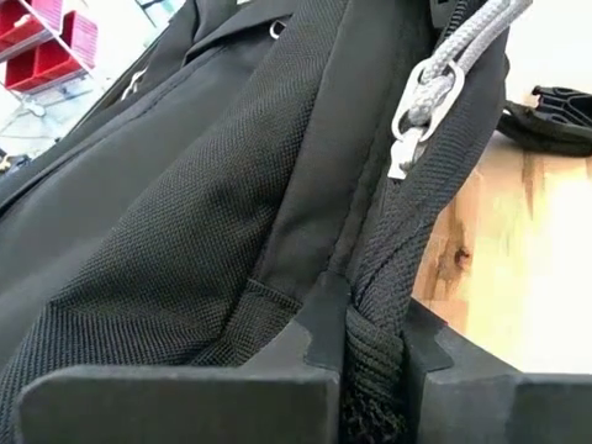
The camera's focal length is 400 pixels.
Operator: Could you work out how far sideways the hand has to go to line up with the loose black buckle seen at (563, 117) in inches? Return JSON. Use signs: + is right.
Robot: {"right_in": 4.0}
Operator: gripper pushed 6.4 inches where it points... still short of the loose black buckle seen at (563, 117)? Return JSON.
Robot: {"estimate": false}
